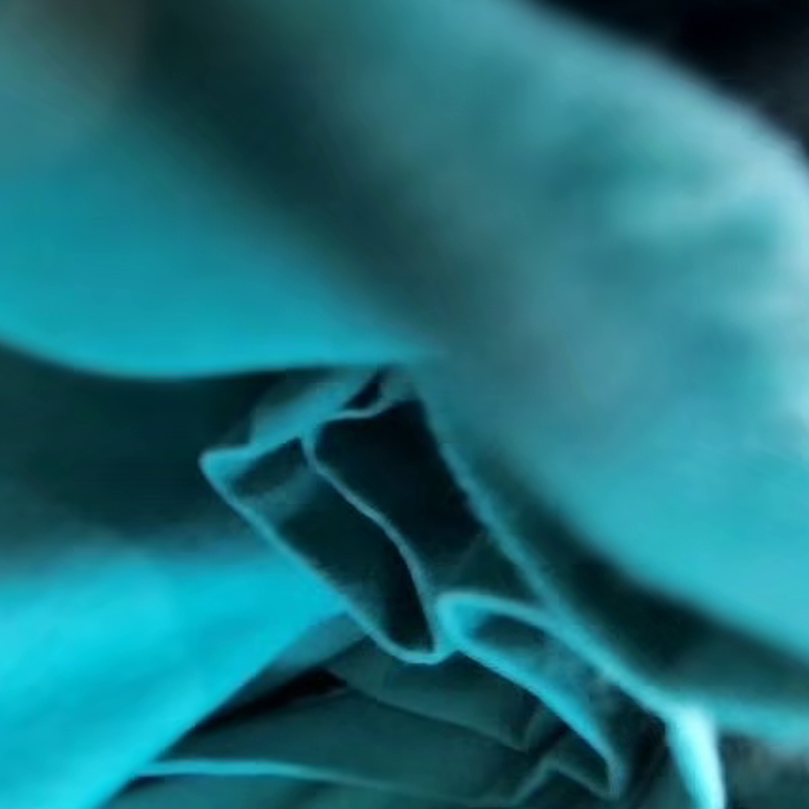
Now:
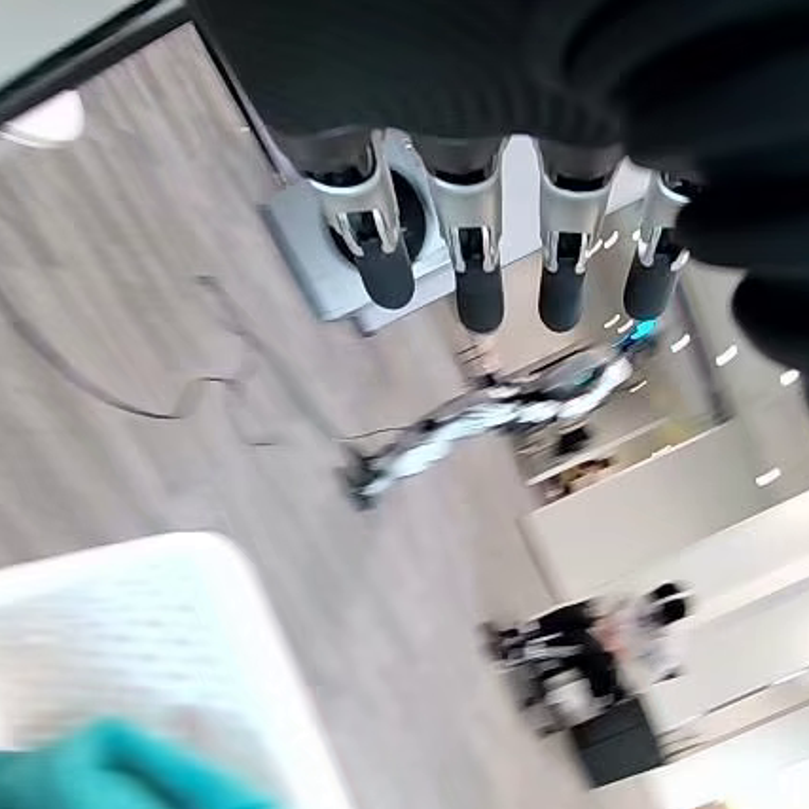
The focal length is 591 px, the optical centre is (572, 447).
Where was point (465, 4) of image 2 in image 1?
moved
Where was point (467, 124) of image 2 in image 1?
moved
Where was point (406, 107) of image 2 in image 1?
moved
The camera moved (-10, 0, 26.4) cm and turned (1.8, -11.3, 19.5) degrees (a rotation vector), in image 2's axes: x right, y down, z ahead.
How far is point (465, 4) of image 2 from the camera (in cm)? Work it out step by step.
Same point in image 1: it moved, so can't triangulate
Depth ~ 6.8 cm
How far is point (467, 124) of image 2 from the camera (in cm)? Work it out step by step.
Same point in image 1: it moved, so can't triangulate
Depth ~ 8.6 cm
